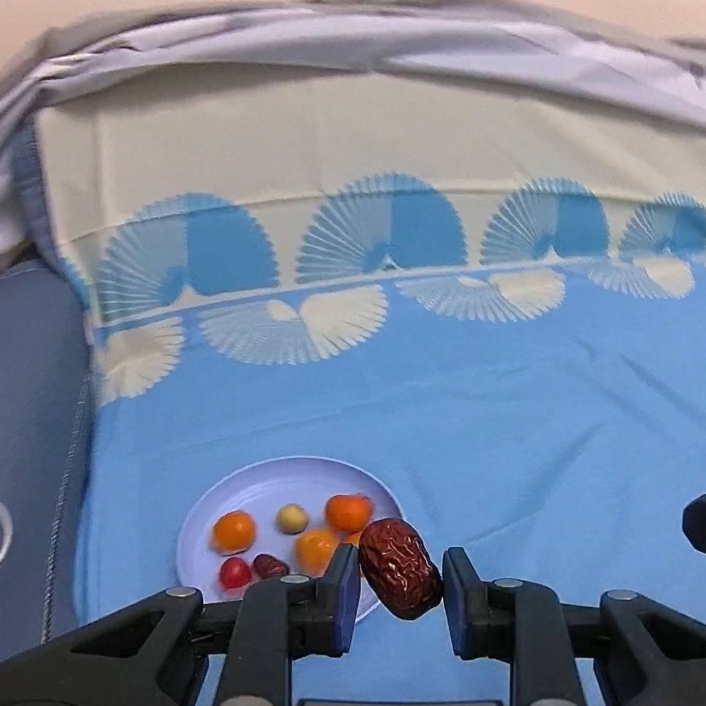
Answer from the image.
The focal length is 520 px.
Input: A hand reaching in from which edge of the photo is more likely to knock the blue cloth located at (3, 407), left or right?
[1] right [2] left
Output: 2
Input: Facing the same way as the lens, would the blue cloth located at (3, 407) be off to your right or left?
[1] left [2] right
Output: 1
